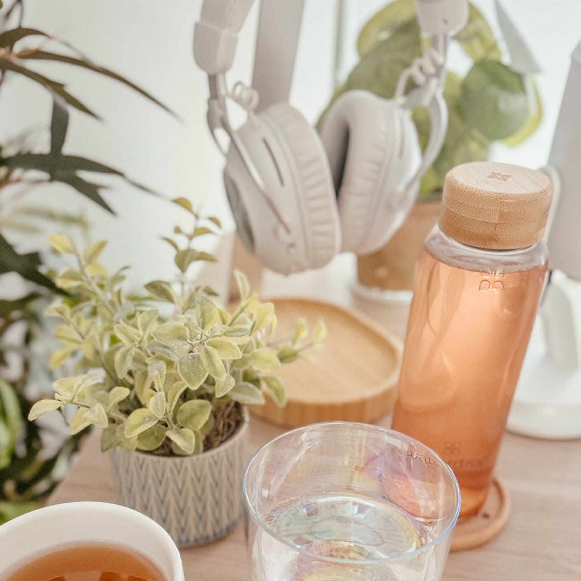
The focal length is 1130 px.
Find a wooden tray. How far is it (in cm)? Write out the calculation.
Pixel: (334, 367)
Endpoints: (279, 423), (377, 324)
Apparent size = sqrt((377 - 279)**2 + (423 - 324)**2) = 139 px
Actual size ~ 8.5 cm
Depth = focal length * actual size / apparent size = 1130 * 8.5 / 139 = 69.1 cm
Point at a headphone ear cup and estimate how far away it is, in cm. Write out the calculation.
Pixel: (308, 182)
Endpoints: (283, 103), (329, 260)
Apparent size = sqrt((329 - 283)**2 + (260 - 103)**2) = 164 px
Actual size ~ 8.7 cm
Depth = focal length * actual size / apparent size = 1130 * 8.7 / 164 = 59.9 cm
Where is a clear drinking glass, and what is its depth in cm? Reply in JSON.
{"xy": [344, 555], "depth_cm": 51.0}
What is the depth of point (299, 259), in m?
0.619
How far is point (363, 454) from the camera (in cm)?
51.0
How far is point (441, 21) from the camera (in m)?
0.608
